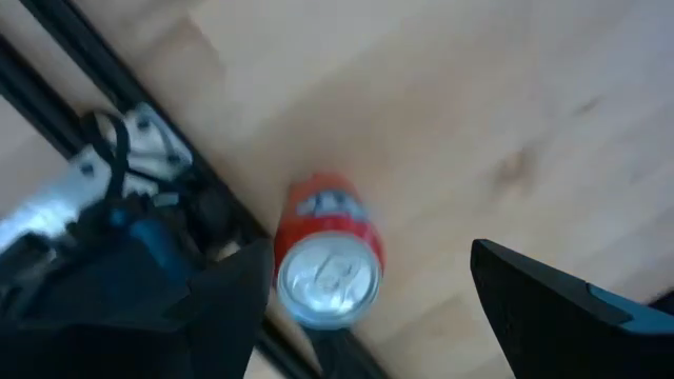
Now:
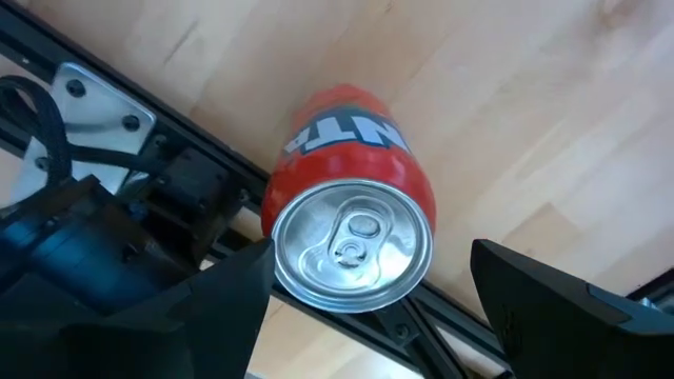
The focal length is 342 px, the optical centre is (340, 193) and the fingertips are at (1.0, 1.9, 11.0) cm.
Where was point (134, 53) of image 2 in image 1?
[192, 113]
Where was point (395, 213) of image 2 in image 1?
[361, 262]
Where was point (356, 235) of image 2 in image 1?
[334, 272]
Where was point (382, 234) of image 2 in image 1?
[351, 274]
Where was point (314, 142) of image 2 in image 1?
[318, 209]
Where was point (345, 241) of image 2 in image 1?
[327, 275]
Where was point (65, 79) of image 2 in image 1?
[137, 116]
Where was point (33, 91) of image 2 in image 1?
[116, 124]
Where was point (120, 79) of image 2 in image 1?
[174, 126]
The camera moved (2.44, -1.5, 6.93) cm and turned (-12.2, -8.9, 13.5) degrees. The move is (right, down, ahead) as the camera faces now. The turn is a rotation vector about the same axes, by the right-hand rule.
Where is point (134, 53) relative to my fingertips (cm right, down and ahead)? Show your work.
Same point in image 1: (192, 113)
Lens distortion: small
Without the rotation = (192, 113) rotated by (12.2, 8.9, -13.5) degrees = (221, 71)
Disparity in x = 221 − 134 = 87 px
Pixels from centre = 221 − 340 = -119 px
Depth = (focal length × move right − pixels from centre × move ahead) ÷ disparity = (342 × 2.44 − (-119) × 6.93) ÷ 87 = (834.48 − (-824.67)) ÷ 87 = 1659.15 ÷ 87 = 19.1 cm
Right of the camera ≈ -11.7 cm
Down from the camera ≈ -7.9 cm
Offset = (right, down, depth) − fingertips = (-11.7, -7.9, 19.1) − (1.0, 1.9, 11.0) = (-12.7, -9.8, 8.1) cm
Would closing now pinch that exact spot? no
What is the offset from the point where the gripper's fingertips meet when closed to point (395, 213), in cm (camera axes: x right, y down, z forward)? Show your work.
Same point in image 1: (361, 262)
Lens distortion: small
Without the rotation = (361, 262) rotated by (12.2, 8.9, -13.5) degrees = (421, 176)
Disparity in y = 176 − 213 = -37 px
Pixels from centre = 176 − 193 = -17 px
Depth = (focal length × move down − pixels from centre × move ahead) ÷ disparity = (342 × (-1.5) − (-17) × 6.93) ÷ (-37) = (-513 − (-117.81)) ÷ (-37) = -395.19 ÷ (-37) = 10.7 cm
Right of the camera = (x − centre x) × depth ÷ focal length = (395 − 340) × 10.7 ÷ 342 = 1.7 cm
Down from the camera = (y − centre y) × depth ÷ focal length = (213 − 193) × 10.7 ÷ 342 = 0.6 cm
Offset = (right, down, depth) − fingertips = (1.7, 0.6, 10.7) − (1.0, 1.9, 11.0) = (0.7, -1.3, -0.3) cm
Would closing now pinch that exact spot? maybe
